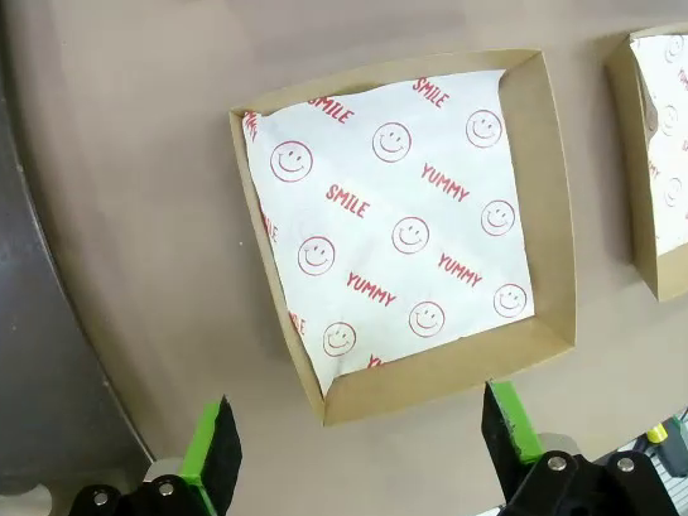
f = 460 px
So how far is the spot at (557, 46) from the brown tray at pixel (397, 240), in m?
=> about 0.13 meters
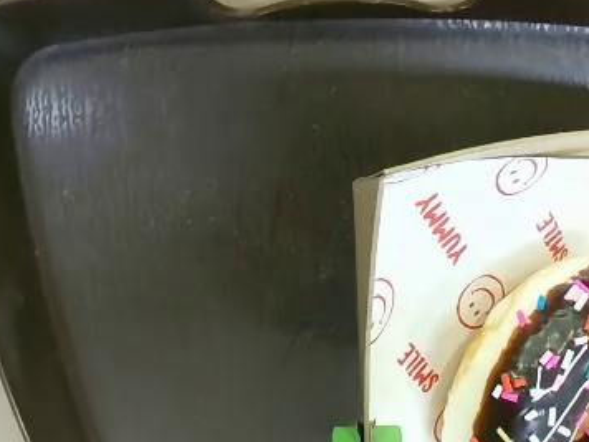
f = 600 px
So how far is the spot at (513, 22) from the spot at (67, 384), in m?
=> about 0.23 meters
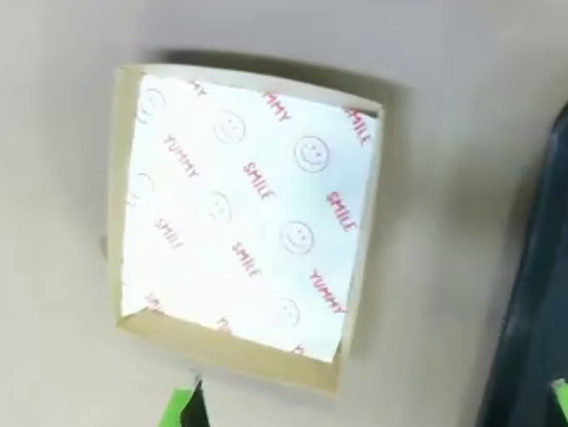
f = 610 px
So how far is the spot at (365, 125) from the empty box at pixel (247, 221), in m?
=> about 0.08 meters
